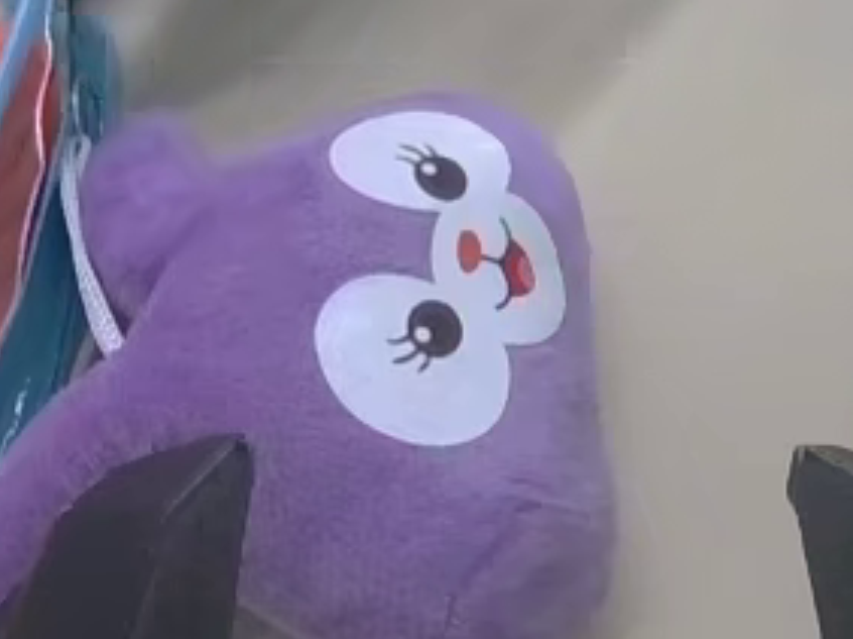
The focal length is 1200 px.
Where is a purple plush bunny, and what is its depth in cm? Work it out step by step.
Pixel: (361, 298)
Edge pixels: (263, 616), (323, 129)
Size in pixels = sqrt((323 - 263)**2 + (616 - 129)**2) = 491 px
Physical size ~ 6.9 cm
Distance = focal length * physical size / size in pixels = 1200 * 6.9 / 491 = 16.9 cm
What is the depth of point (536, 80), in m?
0.228
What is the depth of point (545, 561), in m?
0.153
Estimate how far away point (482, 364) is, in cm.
16.1
